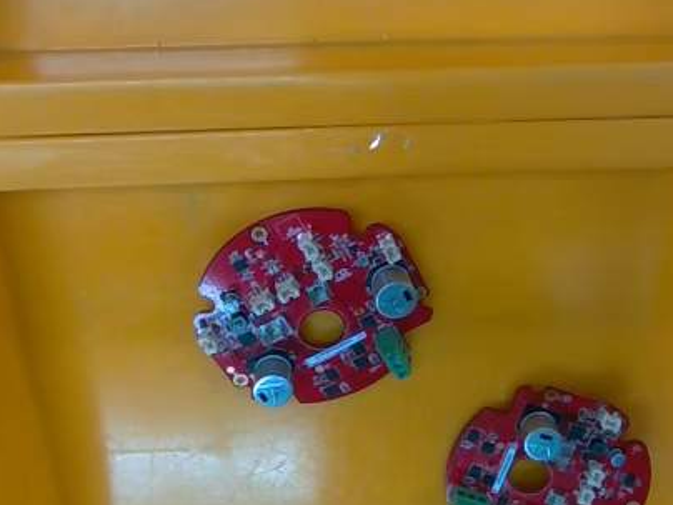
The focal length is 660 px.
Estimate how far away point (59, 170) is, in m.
0.188
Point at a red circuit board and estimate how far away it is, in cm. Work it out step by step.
Location: (595, 485)
Edges: (449, 465), (650, 475)
Span in pixels = √((650 - 449)² + (475 - 465)²) = 201 px
Real span ≈ 9.0 cm
Distance = focal length × real span / span in pixels = 660 × 9.0 / 201 = 29.6 cm
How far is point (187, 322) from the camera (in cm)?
27.5
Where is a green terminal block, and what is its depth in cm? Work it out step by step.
Location: (392, 349)
Edges: (382, 329), (407, 378)
Span in pixels = √((407 - 382)² + (378 - 329)²) = 55 px
Real span ≈ 2.3 cm
Distance = focal length × real span / span in pixels = 660 × 2.3 / 55 = 27.6 cm
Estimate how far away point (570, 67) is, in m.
0.183
